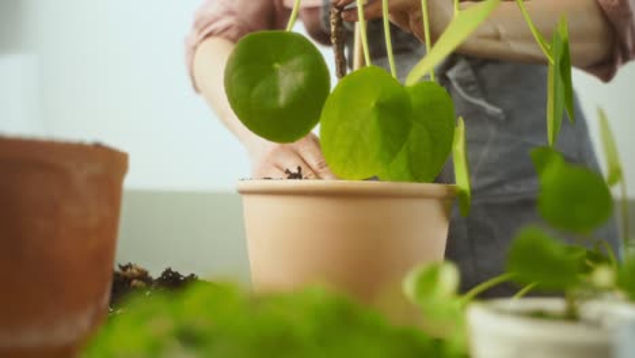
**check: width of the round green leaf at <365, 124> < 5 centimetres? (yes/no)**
No.

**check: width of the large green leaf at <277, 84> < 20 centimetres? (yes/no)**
Yes.

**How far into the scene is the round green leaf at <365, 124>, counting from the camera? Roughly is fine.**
About 78 centimetres.

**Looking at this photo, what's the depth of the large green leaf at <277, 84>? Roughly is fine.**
About 82 centimetres.

